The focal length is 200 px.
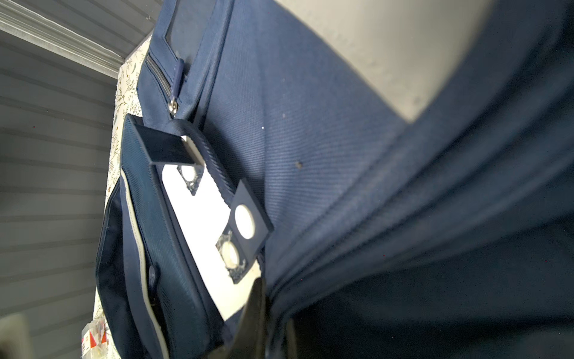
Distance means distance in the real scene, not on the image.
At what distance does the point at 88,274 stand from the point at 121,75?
0.48 meters

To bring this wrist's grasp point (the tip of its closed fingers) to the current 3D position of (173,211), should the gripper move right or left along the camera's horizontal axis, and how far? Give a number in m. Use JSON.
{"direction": "left", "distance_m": 0.078}

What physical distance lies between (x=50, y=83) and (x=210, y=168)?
0.65 metres

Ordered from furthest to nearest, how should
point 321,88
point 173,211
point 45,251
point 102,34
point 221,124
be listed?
1. point 102,34
2. point 45,251
3. point 173,211
4. point 221,124
5. point 321,88

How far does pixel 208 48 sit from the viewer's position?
0.13 m

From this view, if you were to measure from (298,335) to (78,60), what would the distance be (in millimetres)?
765

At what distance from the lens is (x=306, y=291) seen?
0.241 feet

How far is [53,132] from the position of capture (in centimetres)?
47.3

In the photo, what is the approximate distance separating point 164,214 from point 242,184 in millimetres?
105

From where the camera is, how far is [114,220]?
28.5 cm

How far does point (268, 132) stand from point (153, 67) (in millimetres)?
205

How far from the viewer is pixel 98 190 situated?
0.53 meters

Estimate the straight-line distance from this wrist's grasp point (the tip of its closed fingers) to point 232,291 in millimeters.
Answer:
33

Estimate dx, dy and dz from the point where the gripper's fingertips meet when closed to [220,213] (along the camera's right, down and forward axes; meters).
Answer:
(-0.031, -0.030, 0.019)

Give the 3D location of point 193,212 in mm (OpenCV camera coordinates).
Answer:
(-55, 23, 132)

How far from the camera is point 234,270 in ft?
0.36

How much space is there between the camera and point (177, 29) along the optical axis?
0.598 feet

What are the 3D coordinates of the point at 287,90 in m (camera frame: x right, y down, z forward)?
(0.004, -0.030, 0.077)

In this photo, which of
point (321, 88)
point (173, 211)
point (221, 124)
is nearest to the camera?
point (321, 88)

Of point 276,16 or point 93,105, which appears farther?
point 93,105

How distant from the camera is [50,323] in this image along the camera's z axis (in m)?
0.44

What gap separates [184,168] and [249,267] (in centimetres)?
7.4

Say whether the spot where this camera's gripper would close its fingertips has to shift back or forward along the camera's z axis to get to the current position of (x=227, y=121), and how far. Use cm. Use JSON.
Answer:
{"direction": "forward", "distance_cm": 2.6}

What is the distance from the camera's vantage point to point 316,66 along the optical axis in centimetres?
6.7

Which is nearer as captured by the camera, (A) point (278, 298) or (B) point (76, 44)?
(A) point (278, 298)

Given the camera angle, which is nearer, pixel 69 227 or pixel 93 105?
pixel 69 227

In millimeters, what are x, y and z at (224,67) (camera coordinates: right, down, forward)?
(-32, -61, 122)
